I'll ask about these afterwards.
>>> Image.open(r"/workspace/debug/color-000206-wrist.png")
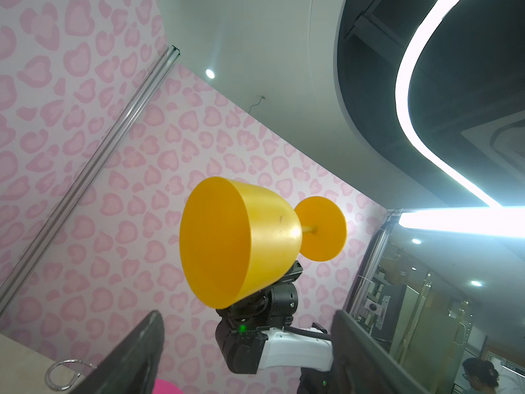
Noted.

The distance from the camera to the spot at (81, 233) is 65 cm.
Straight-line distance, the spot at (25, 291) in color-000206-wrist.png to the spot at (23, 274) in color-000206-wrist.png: 6 cm.
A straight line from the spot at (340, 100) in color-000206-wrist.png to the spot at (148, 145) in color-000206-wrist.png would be 197 cm long.
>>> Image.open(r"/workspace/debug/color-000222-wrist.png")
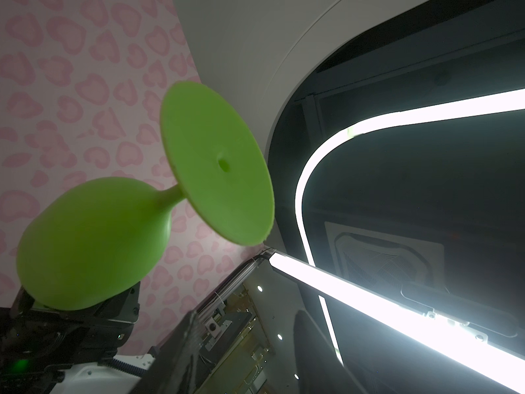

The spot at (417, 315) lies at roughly 56 cm from the camera.
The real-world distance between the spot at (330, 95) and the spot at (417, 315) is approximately 205 cm.
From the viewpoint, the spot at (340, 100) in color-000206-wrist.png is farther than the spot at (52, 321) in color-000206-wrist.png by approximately 156 cm.
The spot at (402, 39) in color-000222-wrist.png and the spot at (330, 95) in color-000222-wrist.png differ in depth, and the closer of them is the spot at (402, 39) in color-000222-wrist.png.
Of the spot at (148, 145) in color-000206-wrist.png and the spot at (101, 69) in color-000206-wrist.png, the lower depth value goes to the spot at (101, 69) in color-000206-wrist.png.
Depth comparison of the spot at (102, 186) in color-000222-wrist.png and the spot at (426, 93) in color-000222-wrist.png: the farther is the spot at (426, 93) in color-000222-wrist.png.
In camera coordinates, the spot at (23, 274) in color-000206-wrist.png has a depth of 58 cm.
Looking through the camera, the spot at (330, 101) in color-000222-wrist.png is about 223 cm away.
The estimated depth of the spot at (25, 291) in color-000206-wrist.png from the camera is 60 cm.
